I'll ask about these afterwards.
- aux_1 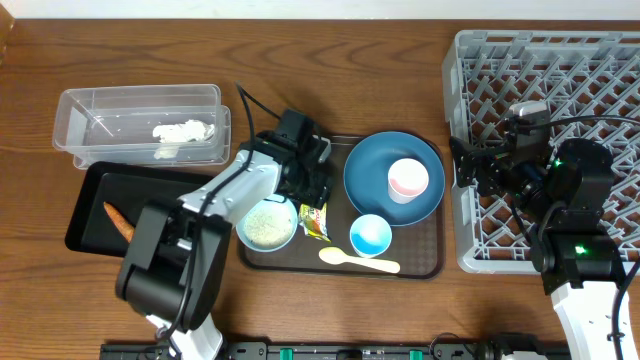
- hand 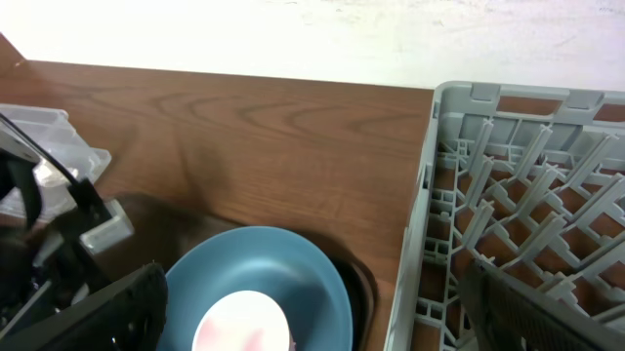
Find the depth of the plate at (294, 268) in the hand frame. 34.3 cm
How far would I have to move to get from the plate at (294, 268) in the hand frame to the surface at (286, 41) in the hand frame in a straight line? 37.7 cm
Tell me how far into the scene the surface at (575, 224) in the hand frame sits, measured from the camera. 32.6 cm
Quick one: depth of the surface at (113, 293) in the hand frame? 7.3 cm
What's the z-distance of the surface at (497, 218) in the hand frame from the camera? 34.9 cm
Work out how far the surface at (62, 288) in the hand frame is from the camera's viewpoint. 26.6 cm
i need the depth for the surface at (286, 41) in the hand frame 53.2 cm
